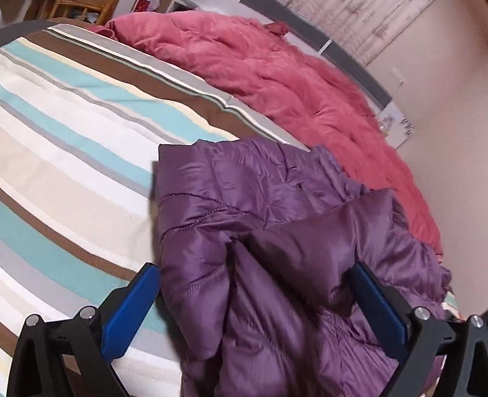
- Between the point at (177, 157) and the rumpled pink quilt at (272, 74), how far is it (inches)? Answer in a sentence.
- The actual distance between the rumpled pink quilt at (272, 74) and the point at (177, 157) is close to 23.0 inches.
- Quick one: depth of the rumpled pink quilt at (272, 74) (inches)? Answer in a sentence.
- From the lens, the rumpled pink quilt at (272, 74) is about 24.5 inches away.
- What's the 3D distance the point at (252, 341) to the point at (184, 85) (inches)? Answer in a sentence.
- The 3D distance between the point at (252, 341) and the point at (184, 85) comes to 12.7 inches.
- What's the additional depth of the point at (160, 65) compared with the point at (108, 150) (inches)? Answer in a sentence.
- Depth-wise, the point at (160, 65) exceeds the point at (108, 150) by 5.2 inches.
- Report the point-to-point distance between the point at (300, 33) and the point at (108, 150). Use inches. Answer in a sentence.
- The estimated distance from the point at (108, 150) to the point at (300, 33) is 89.7 inches.
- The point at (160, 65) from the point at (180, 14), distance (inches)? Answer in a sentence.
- A string stretched from the point at (160, 65) to the point at (180, 14) would measure 19.6 inches.
